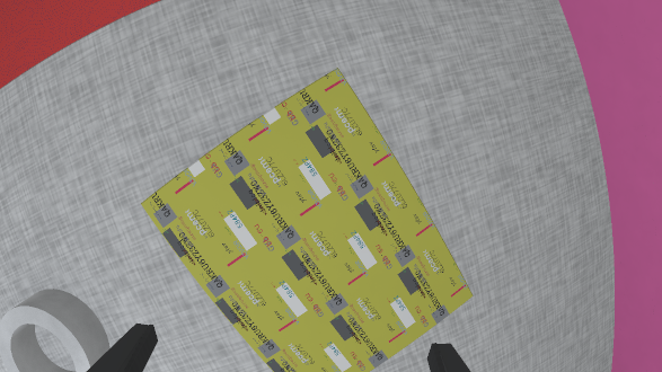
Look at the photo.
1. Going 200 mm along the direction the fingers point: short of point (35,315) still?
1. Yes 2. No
2. No
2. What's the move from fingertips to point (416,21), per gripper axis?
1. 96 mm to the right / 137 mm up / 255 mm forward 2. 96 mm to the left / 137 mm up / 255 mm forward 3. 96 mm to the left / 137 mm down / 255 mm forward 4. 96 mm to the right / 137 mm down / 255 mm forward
1. 96 mm to the right / 137 mm up / 255 mm forward
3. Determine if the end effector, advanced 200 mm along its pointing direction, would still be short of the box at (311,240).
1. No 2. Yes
1. No
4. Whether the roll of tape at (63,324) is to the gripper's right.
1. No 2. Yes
1. No
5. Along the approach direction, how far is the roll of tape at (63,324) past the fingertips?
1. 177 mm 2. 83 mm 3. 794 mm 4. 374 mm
2. 83 mm
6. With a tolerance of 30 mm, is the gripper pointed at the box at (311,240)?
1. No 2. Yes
2. Yes
